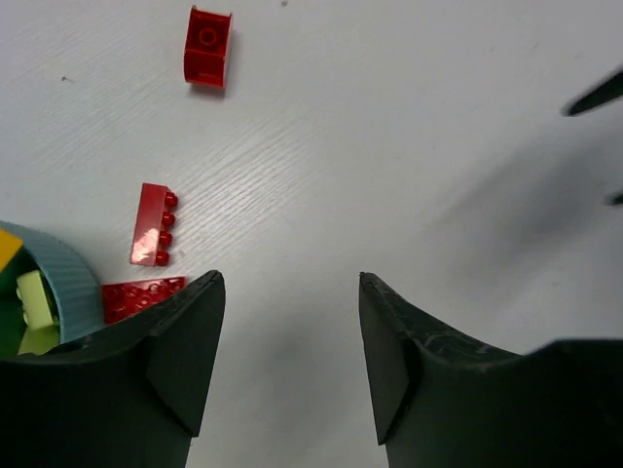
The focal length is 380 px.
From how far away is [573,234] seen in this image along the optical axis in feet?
1.274

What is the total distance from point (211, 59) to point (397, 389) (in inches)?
11.66

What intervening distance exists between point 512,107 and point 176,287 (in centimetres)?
37.0

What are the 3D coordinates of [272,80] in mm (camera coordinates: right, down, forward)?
(-30, -145, 351)

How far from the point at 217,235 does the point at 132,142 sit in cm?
10.8

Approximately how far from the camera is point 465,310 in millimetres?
363

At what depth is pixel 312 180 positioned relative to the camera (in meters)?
0.350

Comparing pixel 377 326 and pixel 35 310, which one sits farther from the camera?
pixel 35 310

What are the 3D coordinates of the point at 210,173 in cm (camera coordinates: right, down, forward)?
(-8.2, -5.7, 33.6)

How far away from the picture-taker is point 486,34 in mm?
391

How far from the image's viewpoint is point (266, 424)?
12.86 inches

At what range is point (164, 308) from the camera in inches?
4.05

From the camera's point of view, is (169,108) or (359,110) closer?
(169,108)

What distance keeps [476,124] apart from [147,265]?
13.20 inches

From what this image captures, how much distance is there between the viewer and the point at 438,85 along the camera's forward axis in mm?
378

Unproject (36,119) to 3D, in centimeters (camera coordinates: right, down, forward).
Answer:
(-22.4, -9.9, 31.6)

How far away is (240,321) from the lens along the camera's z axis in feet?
1.083

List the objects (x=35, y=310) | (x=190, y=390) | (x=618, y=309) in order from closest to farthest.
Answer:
1. (x=190, y=390)
2. (x=35, y=310)
3. (x=618, y=309)

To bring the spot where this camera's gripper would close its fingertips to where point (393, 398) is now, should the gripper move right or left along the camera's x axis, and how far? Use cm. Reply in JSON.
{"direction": "right", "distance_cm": 2.7}

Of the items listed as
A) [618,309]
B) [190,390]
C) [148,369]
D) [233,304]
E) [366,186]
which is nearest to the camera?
[148,369]

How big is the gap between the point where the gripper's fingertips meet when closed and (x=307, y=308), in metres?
0.196

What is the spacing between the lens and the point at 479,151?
379mm

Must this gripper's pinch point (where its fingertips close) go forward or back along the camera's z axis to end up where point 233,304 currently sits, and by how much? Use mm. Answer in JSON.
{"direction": "forward", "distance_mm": 181}

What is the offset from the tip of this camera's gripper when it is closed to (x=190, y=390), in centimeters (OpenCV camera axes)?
(-2.6, 2.6, -4.3)

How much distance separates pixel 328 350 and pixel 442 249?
0.473ft

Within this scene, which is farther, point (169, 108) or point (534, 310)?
point (534, 310)

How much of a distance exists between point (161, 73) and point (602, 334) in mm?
497
